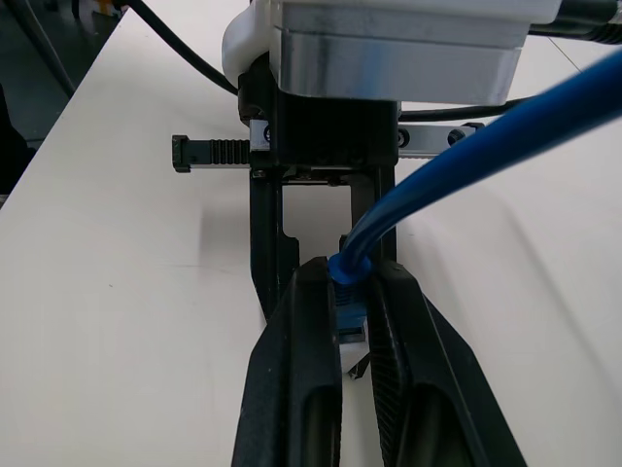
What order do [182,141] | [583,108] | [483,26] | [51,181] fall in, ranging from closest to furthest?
[583,108]
[483,26]
[182,141]
[51,181]

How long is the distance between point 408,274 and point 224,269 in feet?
0.32

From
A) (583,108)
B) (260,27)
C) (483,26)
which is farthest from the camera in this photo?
(260,27)

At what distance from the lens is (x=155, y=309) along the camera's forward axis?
0.15m

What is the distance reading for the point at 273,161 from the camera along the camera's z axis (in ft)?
0.37

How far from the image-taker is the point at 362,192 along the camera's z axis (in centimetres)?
13.0

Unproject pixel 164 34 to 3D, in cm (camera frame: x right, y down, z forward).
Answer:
(-6.5, -9.1, 17.2)

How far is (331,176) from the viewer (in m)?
0.13

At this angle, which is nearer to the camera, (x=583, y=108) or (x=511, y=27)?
(x=583, y=108)

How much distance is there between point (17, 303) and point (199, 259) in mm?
69

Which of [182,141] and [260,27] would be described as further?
[182,141]

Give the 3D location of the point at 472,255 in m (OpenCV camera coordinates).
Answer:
(0.077, 0.010, 0.180)

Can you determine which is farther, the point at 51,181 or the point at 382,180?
the point at 51,181

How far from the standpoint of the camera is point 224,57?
0.12 meters

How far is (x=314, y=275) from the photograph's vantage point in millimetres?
80

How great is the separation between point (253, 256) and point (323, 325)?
0.205ft

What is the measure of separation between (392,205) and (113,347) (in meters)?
0.12

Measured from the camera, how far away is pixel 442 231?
186 millimetres

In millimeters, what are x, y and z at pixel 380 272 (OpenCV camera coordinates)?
(15, 8, 81)

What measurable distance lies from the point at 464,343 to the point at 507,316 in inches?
4.42

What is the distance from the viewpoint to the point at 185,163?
0.459ft

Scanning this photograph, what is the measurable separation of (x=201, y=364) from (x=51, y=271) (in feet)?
0.24

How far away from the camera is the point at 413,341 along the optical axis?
0.216ft
